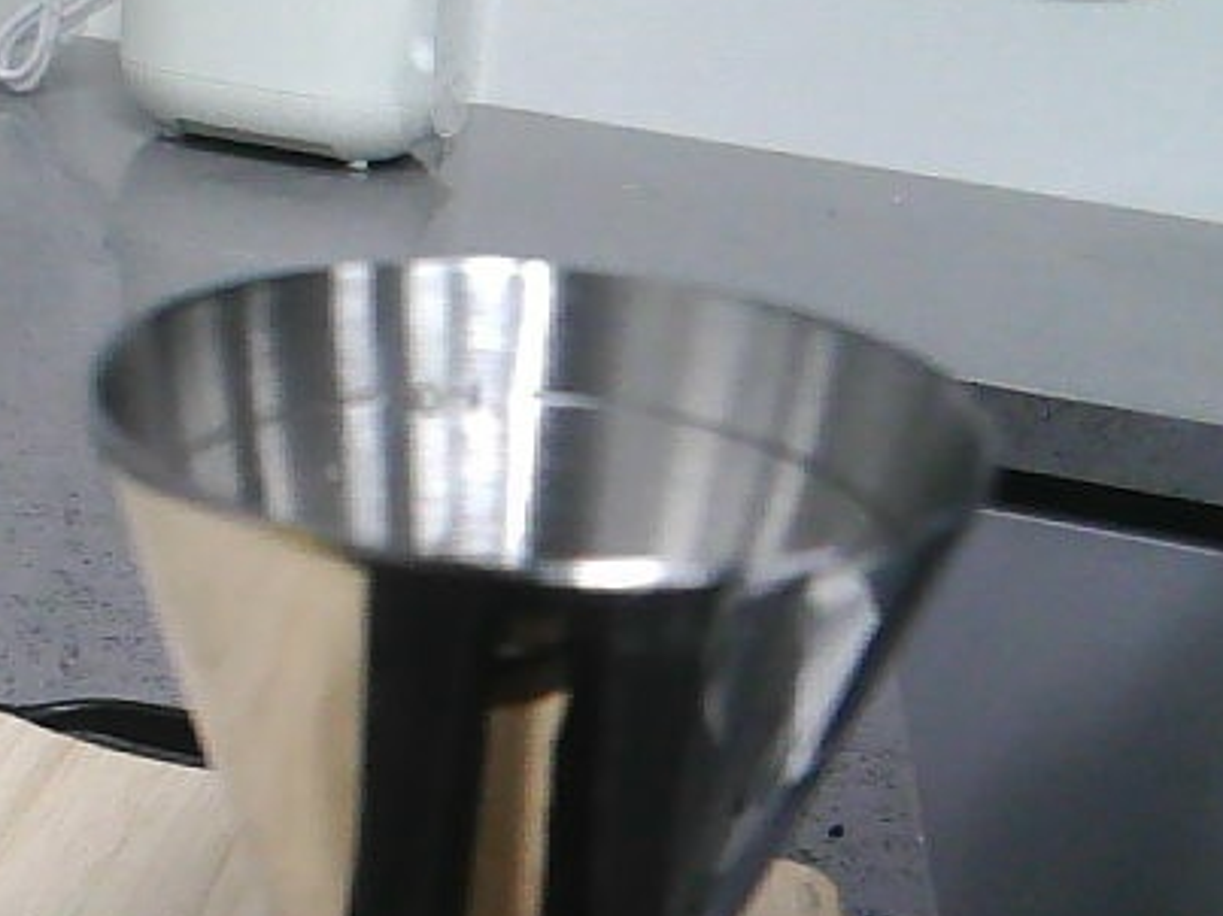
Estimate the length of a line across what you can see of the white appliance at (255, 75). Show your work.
Real size ≈ 22.0 cm
Edges: (125, 75), (468, 75)
Size in pixels = 468 - 125 = 343 px
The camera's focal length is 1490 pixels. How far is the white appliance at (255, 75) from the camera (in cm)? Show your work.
Distance from the camera = focal length * real size / size in pixels = 1490 * 22.0 / 343 = 95.6 cm
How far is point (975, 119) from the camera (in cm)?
119.7
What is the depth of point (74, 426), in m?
0.518
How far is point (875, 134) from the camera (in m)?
1.214
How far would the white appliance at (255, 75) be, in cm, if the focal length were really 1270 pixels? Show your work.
Distance from the camera = focal length * real size / size in pixels = 1270 * 22.0 / 343 = 81.5 cm
